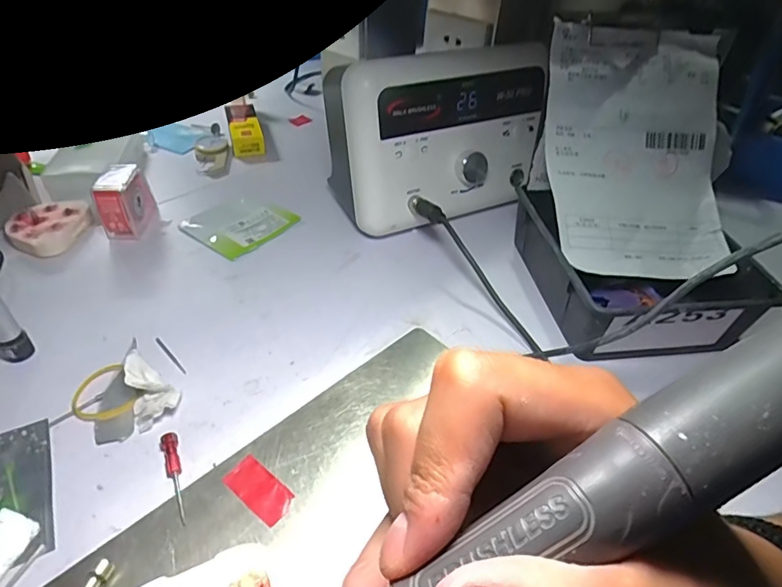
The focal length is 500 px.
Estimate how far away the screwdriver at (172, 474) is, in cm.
29.6
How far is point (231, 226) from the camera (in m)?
0.497
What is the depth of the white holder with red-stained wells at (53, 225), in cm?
46.6
